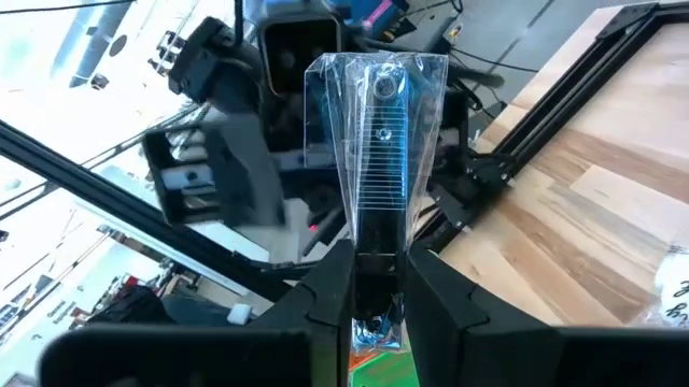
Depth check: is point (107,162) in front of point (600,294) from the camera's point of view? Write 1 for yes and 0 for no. 0
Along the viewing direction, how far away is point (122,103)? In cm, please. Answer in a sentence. The estimated depth of point (122,103) from the camera is 397.9 cm.
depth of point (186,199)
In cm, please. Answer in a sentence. The distance between the lens and point (186,199) is 19.6 cm.
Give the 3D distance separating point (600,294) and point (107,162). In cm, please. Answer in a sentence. The segment joining point (600,294) and point (107,162) has a length of 477.8 cm.
